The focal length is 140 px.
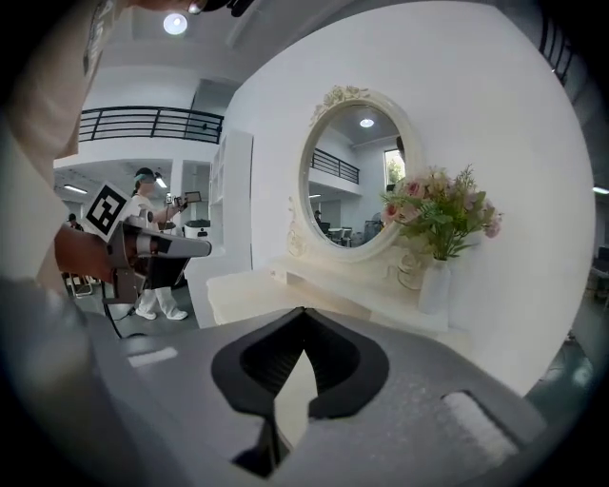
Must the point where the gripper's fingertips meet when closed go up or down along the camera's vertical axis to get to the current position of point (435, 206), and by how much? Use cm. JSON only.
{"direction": "up", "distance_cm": 11.1}

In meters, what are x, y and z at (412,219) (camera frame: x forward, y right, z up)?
(0.234, 0.204, 0.038)

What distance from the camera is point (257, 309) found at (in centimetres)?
42.2

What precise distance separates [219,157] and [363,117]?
1361mm

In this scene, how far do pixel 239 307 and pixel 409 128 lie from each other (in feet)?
2.422

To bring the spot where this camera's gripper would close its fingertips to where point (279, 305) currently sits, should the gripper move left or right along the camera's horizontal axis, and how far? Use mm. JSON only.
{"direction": "left", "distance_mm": 76}

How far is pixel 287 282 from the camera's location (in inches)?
24.12

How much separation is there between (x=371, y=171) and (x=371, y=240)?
0.236 meters

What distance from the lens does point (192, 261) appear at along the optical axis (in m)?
0.937

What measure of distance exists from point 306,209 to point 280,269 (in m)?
0.301

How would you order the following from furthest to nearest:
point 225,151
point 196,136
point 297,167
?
point 196,136
point 225,151
point 297,167

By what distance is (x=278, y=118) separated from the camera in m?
0.799

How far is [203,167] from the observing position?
241.1cm

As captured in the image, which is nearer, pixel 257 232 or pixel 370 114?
pixel 370 114

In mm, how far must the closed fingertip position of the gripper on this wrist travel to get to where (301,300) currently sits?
426

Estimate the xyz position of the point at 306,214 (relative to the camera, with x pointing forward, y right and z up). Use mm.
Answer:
(655, 11, 115)

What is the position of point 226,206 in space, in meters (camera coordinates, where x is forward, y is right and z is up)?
(1.080, -0.632, 0.267)

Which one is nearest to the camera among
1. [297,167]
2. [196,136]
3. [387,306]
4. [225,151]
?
[387,306]

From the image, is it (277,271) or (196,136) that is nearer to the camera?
(277,271)

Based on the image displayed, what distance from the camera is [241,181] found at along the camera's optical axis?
1.123 metres

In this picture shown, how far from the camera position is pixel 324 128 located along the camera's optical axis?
547 mm

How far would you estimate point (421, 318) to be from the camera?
9.36 inches

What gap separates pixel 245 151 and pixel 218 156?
0.428 meters

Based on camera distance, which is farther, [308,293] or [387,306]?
[308,293]

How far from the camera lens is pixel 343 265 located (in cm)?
51.6

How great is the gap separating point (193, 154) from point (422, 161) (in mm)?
3267

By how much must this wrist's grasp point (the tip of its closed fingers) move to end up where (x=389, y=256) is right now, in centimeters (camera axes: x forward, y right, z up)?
(28.2, 25.9, 0.3)
